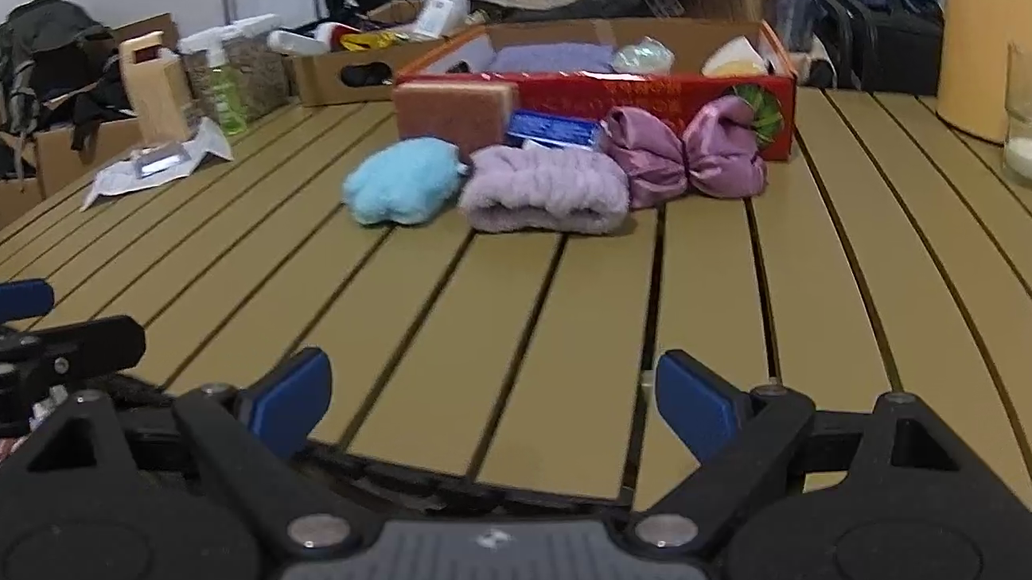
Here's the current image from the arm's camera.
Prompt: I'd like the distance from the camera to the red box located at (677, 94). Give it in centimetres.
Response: 41.9 cm

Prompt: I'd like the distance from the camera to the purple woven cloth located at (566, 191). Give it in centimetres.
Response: 35.0 cm

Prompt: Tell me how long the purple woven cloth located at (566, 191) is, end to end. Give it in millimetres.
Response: 101 mm

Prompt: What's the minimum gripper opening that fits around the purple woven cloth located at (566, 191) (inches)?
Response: 2.1 in

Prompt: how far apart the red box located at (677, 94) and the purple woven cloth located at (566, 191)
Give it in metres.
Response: 0.139 m

